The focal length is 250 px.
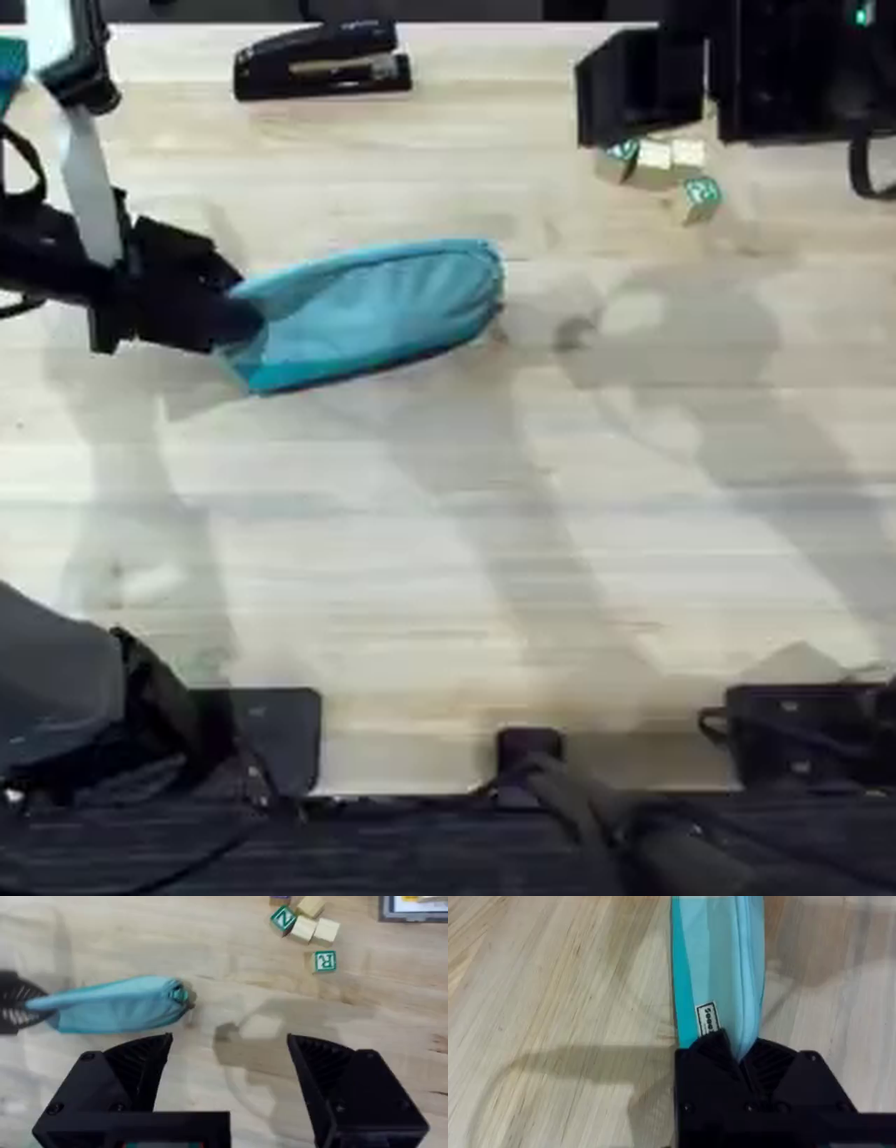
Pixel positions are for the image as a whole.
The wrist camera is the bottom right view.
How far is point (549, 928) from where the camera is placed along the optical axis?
9.94 inches

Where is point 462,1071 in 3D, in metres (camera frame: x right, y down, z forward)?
(-0.177, 0.040, 0.218)

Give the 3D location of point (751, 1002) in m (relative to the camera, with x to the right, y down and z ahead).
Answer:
(0.056, -0.015, 0.175)

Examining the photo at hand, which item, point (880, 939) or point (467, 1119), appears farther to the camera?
point (880, 939)

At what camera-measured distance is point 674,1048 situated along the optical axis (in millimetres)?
250

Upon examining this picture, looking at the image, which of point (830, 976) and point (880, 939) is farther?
point (880, 939)

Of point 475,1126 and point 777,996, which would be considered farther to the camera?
point 777,996

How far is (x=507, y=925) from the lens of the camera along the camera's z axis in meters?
0.246

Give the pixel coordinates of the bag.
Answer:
(717,959)

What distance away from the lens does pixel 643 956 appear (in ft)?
0.863

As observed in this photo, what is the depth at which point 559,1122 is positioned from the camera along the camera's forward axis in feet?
0.729

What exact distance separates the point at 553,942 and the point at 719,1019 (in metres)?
0.180

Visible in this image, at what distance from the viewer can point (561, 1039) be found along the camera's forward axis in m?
0.235

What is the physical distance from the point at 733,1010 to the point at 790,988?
14.1 cm

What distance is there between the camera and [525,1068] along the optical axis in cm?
22.6

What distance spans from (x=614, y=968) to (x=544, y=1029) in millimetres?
88

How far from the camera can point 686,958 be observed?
8.60 inches

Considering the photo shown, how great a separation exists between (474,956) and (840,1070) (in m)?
0.384
